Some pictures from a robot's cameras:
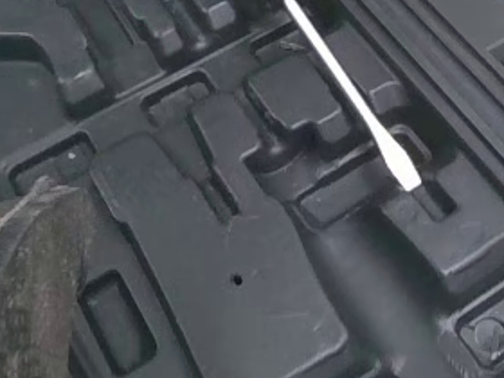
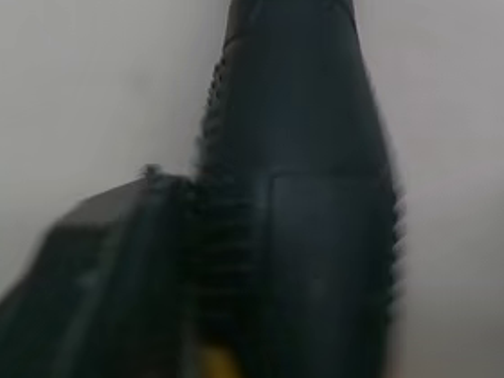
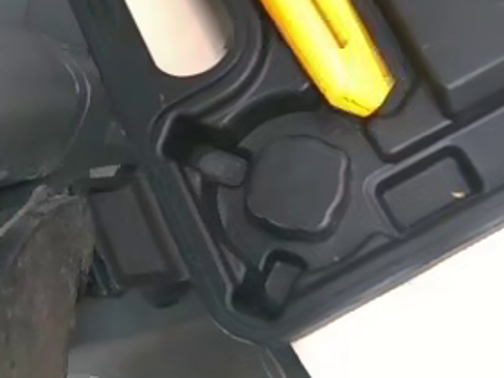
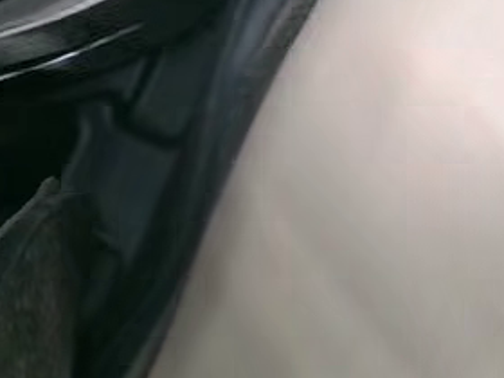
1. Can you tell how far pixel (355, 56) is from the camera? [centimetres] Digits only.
12.5
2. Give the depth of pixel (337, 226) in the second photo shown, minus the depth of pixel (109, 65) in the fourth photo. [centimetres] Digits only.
-2.6
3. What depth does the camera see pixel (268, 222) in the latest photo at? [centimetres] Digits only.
12.4
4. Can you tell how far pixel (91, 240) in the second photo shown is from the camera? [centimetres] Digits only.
7.2
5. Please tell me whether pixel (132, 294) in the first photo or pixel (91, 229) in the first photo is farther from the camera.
pixel (132, 294) in the first photo
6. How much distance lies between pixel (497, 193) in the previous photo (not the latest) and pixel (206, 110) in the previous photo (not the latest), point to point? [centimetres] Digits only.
8.2
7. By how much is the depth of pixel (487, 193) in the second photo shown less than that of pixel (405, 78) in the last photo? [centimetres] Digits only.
2.4
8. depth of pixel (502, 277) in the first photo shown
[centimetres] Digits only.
20.1
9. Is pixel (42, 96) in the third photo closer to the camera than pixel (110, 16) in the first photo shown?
No
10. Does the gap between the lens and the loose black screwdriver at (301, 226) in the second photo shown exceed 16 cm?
No
